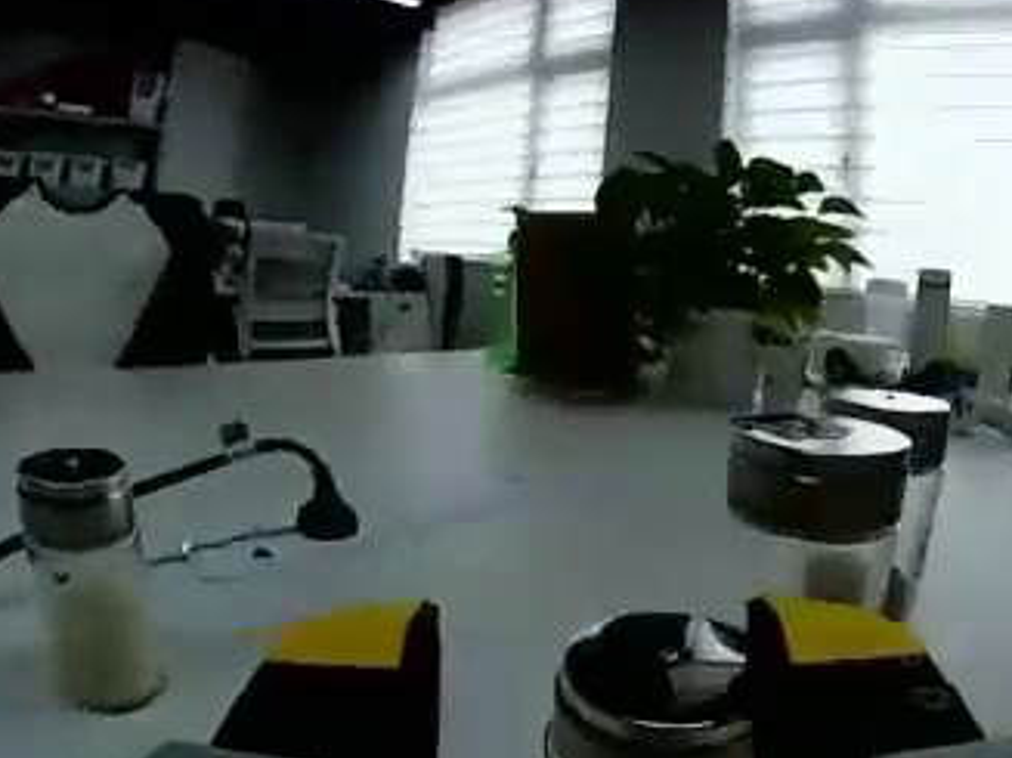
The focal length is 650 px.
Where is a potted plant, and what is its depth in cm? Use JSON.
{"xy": [735, 239], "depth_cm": 88.4}
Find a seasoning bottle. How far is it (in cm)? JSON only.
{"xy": [815, 481], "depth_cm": 16.2}
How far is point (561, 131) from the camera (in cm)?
339.0
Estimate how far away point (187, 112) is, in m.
4.032
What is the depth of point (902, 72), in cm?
224.8
